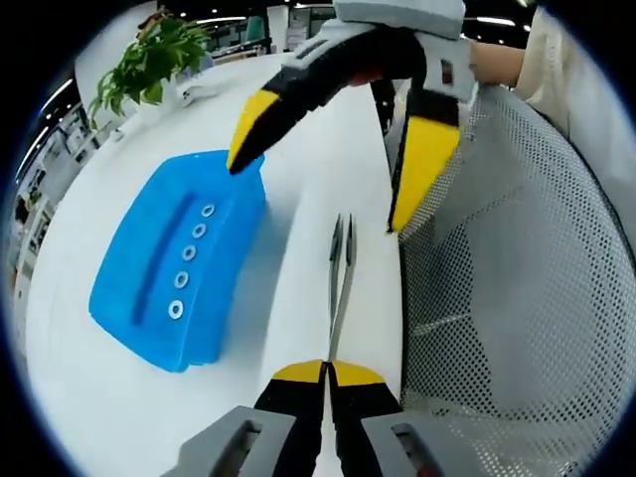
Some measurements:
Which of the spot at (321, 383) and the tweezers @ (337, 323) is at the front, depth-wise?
The spot at (321, 383) is the nearer one.
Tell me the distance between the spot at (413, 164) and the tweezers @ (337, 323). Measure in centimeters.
It's about 11.1 cm.
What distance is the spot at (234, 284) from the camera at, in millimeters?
I'd say 145 mm.
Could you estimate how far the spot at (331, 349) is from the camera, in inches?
It's about 5.2 in away.
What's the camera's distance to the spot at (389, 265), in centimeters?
Looks like 16.3 cm.
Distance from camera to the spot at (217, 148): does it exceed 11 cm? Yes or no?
Yes
